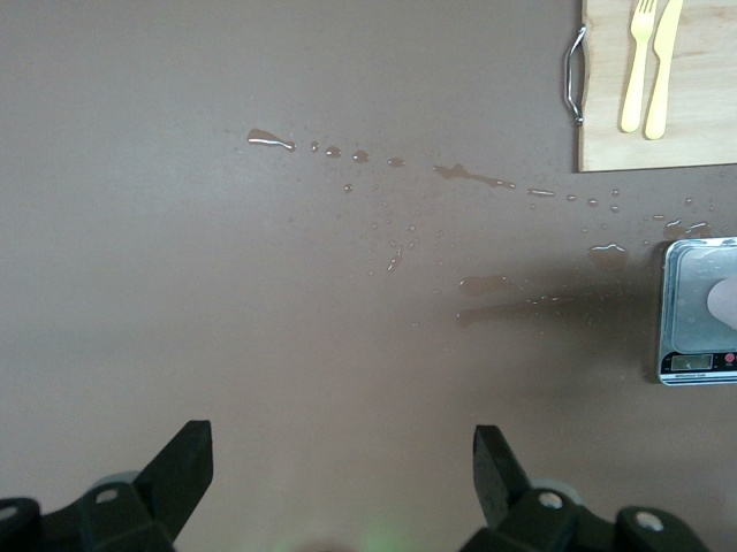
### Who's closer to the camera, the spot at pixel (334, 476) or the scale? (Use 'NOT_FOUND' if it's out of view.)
scale

